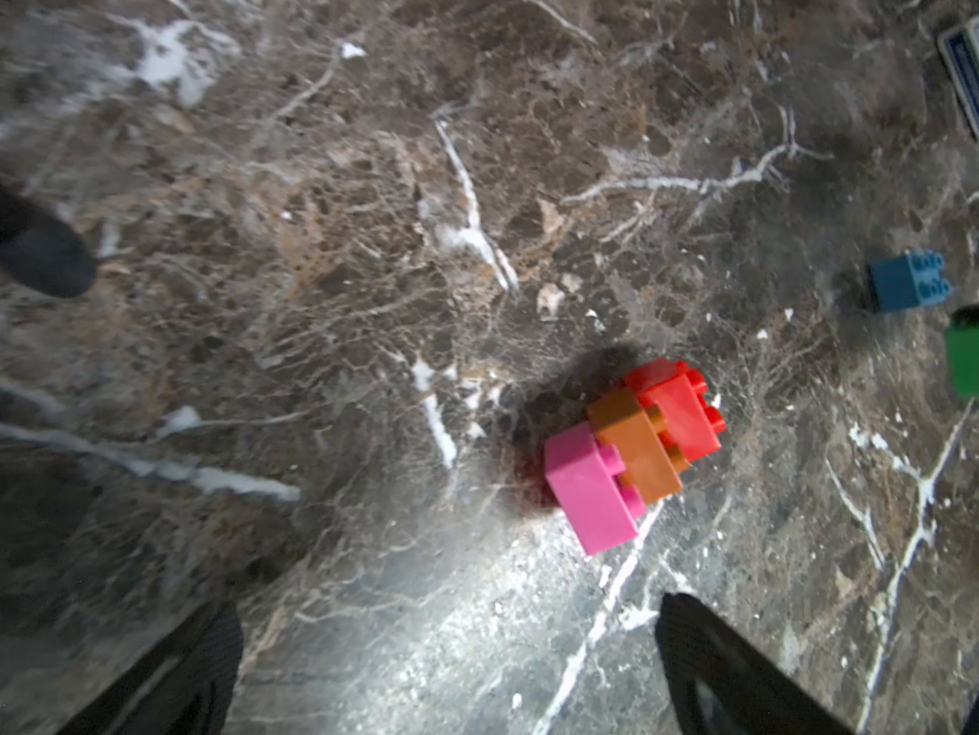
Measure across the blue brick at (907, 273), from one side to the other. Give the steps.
Physical span ≈ 3.1 cm
Edge pixels: (905, 254), (913, 307)
Apparent span = √((913 - 905)² + (307 - 254)²) = 54 px
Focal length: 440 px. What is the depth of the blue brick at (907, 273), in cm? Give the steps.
Distance = focal length · physical span / apparent span = 440 · 3.1 / 54 = 25.3 cm
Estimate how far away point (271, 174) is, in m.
0.155
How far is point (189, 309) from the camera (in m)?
0.140
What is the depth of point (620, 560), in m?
0.187
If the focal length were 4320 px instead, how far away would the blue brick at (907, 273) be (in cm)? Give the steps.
Distance = focal length · physical span / apparent span = 4320 · 3.1 / 54 = 248.0 cm
